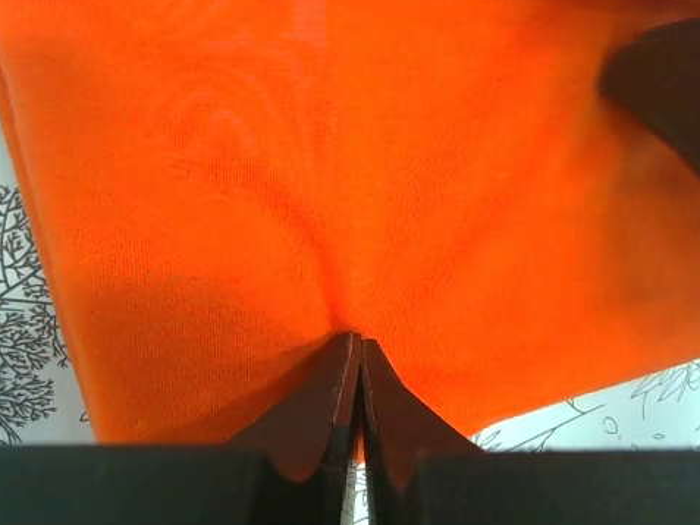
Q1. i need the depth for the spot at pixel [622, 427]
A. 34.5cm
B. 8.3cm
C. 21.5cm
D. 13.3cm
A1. C

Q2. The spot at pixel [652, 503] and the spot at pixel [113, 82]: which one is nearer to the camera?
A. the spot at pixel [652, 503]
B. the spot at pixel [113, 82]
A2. A

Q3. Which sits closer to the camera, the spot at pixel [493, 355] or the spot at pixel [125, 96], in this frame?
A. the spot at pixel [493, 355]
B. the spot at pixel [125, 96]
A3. B

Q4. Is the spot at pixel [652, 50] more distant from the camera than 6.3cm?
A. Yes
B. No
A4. A

